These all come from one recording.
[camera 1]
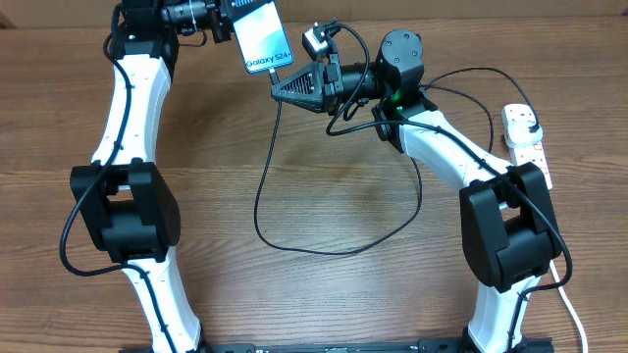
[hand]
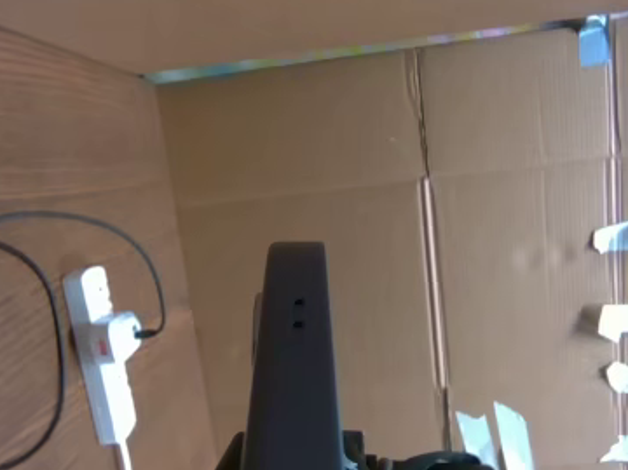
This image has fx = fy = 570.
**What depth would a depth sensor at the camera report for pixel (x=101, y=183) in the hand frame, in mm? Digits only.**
739

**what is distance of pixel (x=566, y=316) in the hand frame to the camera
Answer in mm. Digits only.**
979

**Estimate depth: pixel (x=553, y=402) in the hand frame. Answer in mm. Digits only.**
1002

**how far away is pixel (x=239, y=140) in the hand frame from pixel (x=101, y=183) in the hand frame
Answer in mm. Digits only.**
303

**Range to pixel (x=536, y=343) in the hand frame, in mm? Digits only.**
989

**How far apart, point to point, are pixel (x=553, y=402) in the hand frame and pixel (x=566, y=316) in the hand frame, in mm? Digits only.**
162

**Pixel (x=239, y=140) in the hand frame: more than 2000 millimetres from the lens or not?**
no

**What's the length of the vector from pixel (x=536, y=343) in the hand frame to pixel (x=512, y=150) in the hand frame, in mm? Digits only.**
338

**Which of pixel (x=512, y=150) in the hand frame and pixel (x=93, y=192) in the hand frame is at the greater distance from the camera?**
pixel (x=512, y=150) in the hand frame

